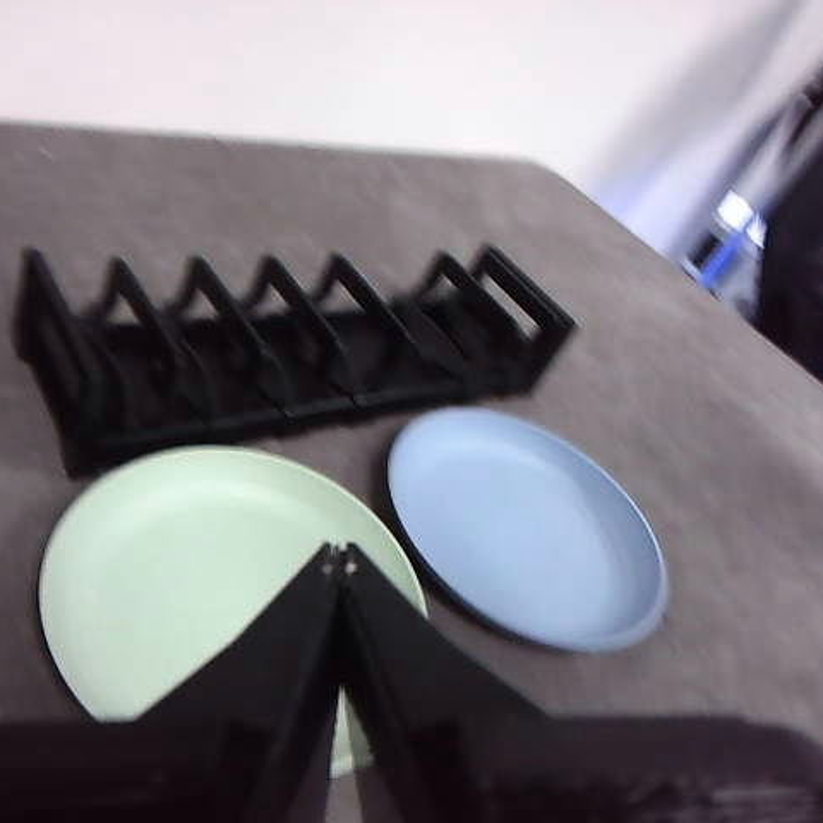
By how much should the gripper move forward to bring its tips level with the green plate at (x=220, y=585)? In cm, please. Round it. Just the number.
25

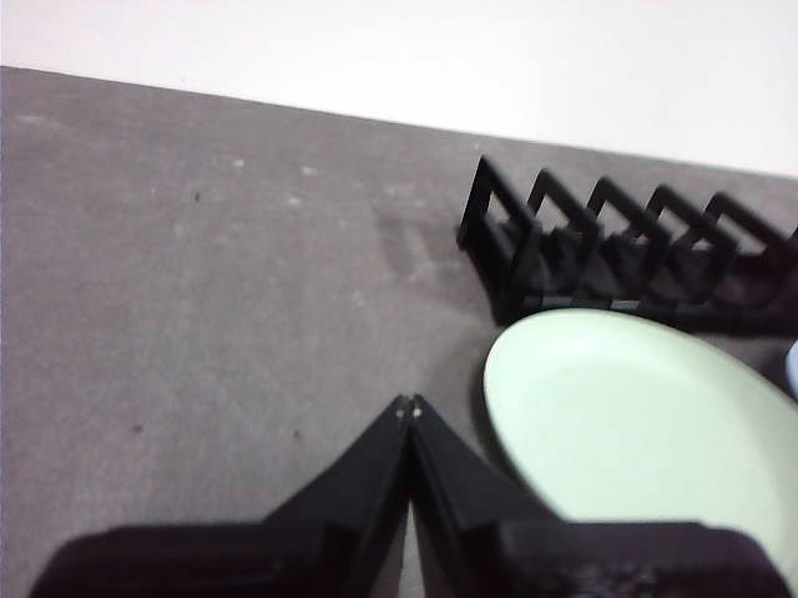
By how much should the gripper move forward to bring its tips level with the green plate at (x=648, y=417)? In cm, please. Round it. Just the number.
18

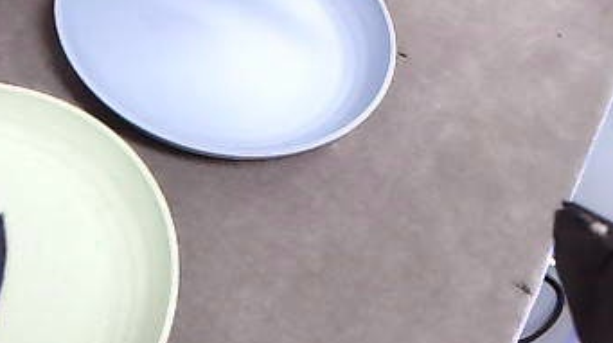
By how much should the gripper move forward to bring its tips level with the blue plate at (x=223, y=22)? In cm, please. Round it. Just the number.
36

